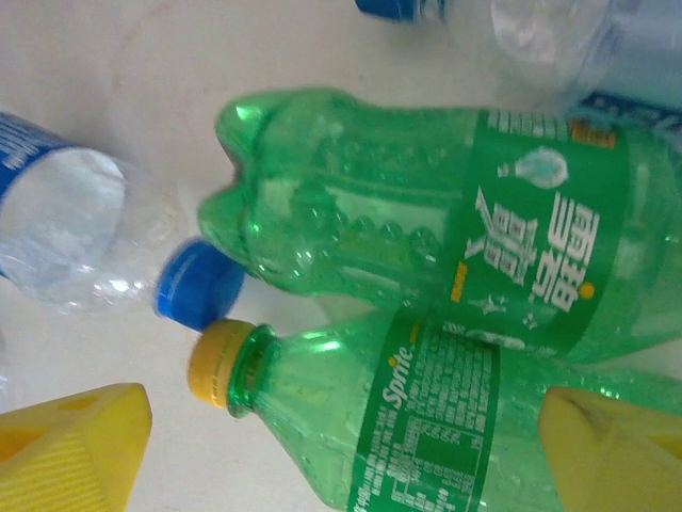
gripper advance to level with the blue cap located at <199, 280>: 5.1 centimeters
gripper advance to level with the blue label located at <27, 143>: 7.5 centimeters
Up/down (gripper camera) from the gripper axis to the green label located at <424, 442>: Down
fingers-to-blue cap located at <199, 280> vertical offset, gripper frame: Up 0.3 centimeters
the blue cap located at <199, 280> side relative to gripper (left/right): Left
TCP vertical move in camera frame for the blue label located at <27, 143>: Up
